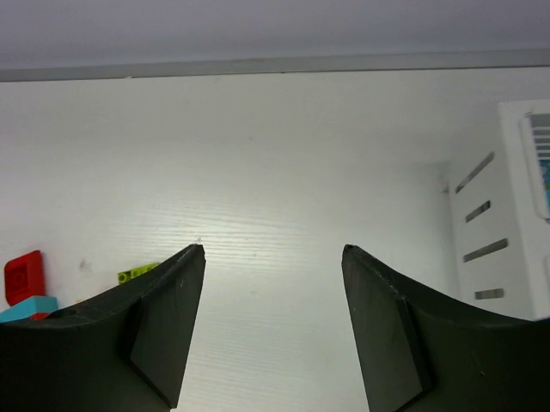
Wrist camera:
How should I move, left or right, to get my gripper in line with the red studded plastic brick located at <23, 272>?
Left
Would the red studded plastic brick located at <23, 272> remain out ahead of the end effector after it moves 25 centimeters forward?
No
